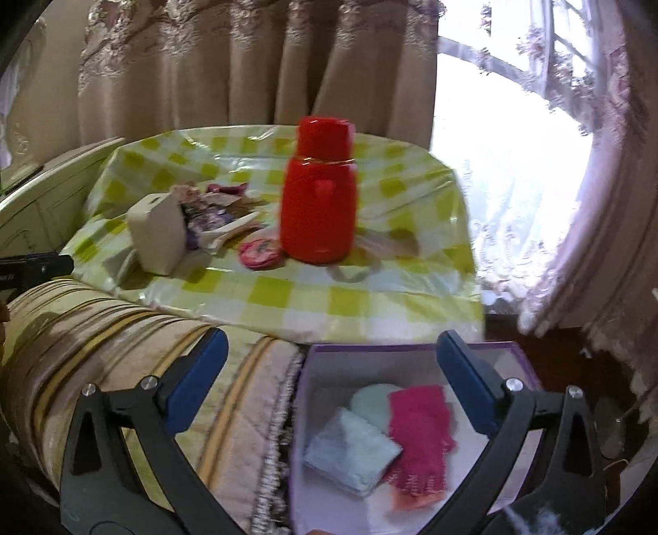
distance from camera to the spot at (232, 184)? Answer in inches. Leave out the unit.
26.7
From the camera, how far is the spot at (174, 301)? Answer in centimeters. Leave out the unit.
31.2
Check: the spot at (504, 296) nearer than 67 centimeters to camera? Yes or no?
No.
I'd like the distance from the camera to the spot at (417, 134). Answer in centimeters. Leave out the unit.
65.5
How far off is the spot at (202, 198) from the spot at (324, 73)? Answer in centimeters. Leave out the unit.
49.7
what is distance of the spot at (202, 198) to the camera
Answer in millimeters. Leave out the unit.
470
